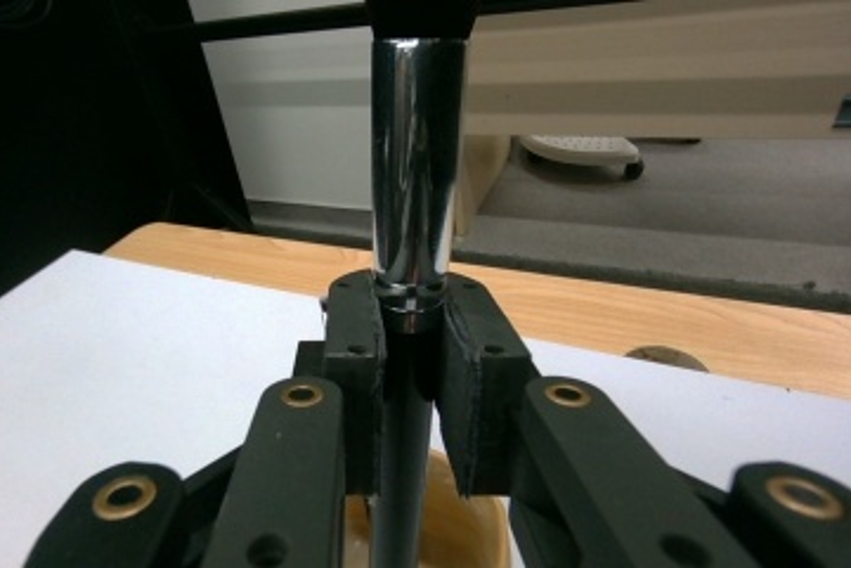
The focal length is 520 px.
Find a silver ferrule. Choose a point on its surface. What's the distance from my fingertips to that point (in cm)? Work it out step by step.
Where the fingertips would meet: at (398, 314), depth ≈ 11.2 cm
Silver ferrule: at (417, 65), depth ≈ 7.1 cm
Forward = object depth - fingertip depth = 7.1 - 11.2 = -4.1 cm
Right of the fingertips ≈ -0.1 cm
Down from the fingertips ≈ -3.7 cm
Total distance = √(forward² + right² + down²) = √((-4.1)² + (-0.1)² + (-3.7)²) = 5.5 cm
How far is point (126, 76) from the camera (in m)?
1.335
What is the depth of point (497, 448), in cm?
7.5
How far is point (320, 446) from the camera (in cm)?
5.9
